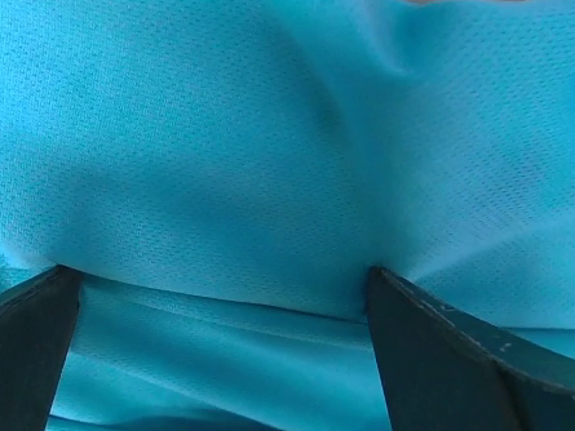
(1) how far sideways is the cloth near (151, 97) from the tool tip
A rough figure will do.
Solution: Left by 14 mm
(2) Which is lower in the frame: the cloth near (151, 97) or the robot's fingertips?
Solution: The robot's fingertips
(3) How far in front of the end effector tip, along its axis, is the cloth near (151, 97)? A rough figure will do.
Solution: 13 mm
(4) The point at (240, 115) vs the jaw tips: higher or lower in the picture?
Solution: Higher
